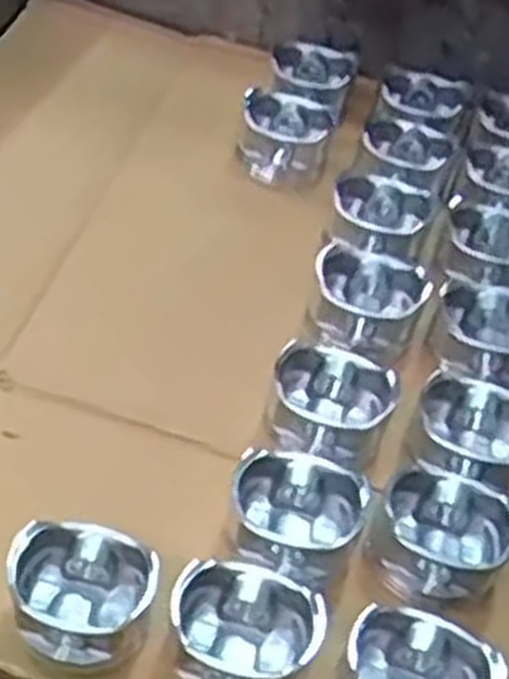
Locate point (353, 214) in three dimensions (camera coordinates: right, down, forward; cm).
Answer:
(7.3, -9.1, 77.3)

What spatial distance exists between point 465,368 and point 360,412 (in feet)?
0.261

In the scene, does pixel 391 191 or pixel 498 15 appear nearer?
pixel 391 191

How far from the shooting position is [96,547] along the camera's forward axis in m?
0.519

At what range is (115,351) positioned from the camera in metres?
0.650

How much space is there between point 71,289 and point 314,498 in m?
0.231

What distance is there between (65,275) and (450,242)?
0.885ft

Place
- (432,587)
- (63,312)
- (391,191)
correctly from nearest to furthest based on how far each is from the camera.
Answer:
(432,587) < (63,312) < (391,191)

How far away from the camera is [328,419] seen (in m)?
0.606

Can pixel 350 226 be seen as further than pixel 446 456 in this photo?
Yes

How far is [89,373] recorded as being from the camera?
0.652 meters

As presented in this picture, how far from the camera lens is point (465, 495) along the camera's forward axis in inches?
22.81

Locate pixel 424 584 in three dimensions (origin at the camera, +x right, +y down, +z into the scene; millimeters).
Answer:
(94, 135, 557)

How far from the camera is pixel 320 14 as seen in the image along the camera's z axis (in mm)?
906

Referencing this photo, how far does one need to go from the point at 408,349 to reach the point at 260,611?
0.246 metres

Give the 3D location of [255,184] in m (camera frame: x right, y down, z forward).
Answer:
(-0.001, -0.118, 0.796)

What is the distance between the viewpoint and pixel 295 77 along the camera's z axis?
0.870 metres

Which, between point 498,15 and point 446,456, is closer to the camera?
point 446,456

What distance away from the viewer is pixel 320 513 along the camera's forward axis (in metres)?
0.583

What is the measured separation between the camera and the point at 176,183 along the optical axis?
0.762m

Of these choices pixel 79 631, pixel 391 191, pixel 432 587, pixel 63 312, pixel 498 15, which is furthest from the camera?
pixel 498 15

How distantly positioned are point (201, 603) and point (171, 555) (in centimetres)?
4.0

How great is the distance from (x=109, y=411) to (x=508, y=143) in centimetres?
39.5
